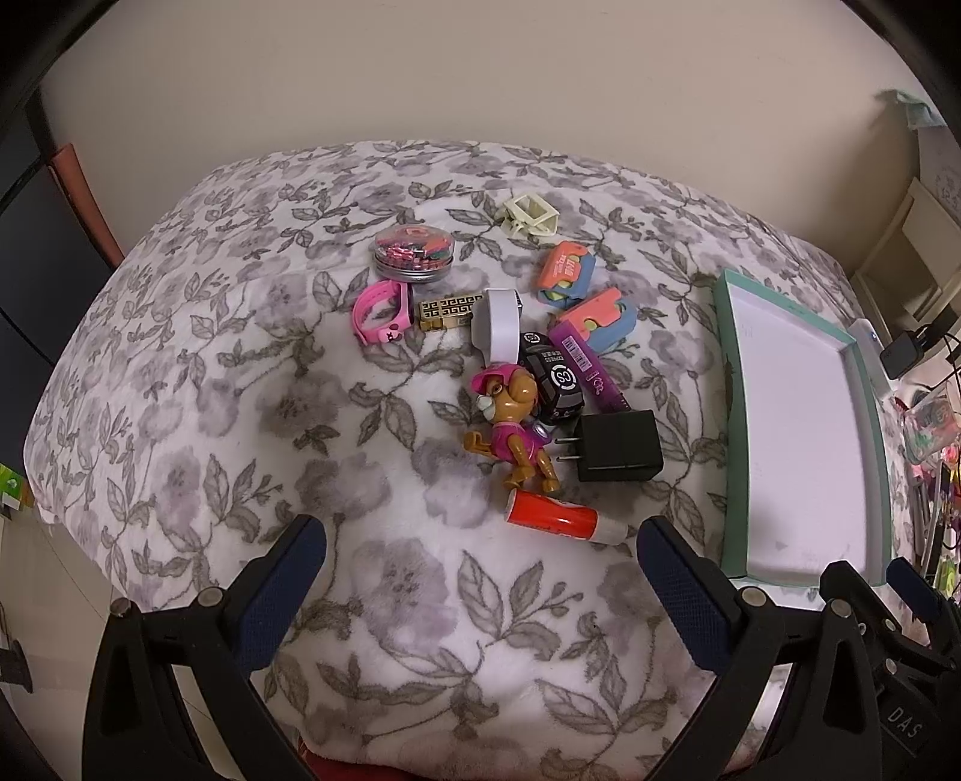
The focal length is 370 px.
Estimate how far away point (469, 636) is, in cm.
18.8
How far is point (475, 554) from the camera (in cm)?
21.1
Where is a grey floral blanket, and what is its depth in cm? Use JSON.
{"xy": [215, 399], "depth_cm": 25.7}
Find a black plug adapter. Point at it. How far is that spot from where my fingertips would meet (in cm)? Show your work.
Where the fingertips would meet: pixel (478, 509), depth ≈ 13.1 cm
Black plug adapter: pixel (615, 446), depth ≈ 21.4 cm
Forward = object depth - fingertip depth = 21.4 - 13.1 = 8.3 cm
Right of the fingertips ≈ 8.4 cm
Down from the fingertips ≈ -1.5 cm
Distance = √(forward² + right² + down²) = √(8.3² + 8.4² + (-1.5)²) = 11.9 cm
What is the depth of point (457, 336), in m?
0.283
